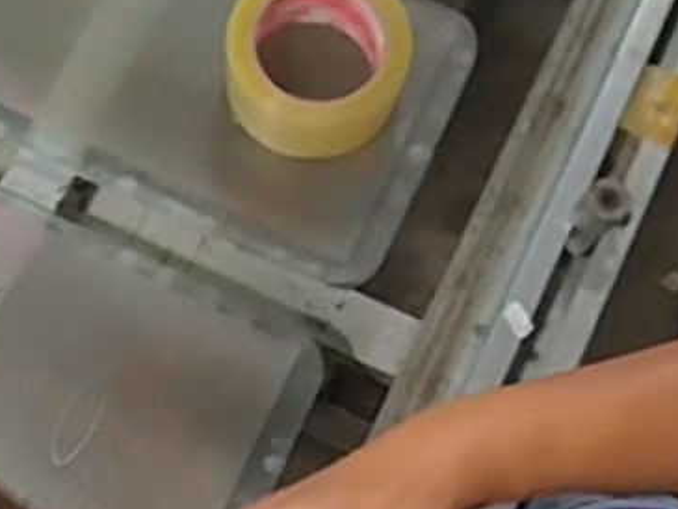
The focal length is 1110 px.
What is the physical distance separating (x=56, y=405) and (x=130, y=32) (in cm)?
24.2

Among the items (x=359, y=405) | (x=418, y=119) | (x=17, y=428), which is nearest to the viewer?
(x=17, y=428)

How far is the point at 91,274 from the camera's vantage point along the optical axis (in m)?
0.648

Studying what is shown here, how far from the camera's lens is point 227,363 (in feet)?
2.118

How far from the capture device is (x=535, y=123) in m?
0.695

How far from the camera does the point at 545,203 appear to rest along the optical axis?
672 mm

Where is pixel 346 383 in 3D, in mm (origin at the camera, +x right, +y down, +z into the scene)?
(5, 101, 867)

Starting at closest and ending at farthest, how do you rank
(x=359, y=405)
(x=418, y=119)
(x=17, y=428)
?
(x=17, y=428) < (x=418, y=119) < (x=359, y=405)

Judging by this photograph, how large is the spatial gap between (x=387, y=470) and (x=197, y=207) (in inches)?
12.53

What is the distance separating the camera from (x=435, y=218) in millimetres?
1522

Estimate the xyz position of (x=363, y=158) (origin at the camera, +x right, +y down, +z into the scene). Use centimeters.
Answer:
(1.3, -5.7, 67.8)

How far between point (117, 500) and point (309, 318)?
0.562ft

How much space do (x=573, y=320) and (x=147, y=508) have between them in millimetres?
263

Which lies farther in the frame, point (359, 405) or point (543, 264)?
point (359, 405)

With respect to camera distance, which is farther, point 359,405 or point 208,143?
point 359,405

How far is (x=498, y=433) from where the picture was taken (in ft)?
1.302

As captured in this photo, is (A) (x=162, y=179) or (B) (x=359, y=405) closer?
(A) (x=162, y=179)

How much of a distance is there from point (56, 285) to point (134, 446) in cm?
10.6

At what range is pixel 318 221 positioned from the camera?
2.203ft

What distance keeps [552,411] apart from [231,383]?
27.5 cm

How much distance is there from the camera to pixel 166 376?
642 mm

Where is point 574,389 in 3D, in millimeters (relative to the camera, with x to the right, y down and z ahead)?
(85, 49, 414)

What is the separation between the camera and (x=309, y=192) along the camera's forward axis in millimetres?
676
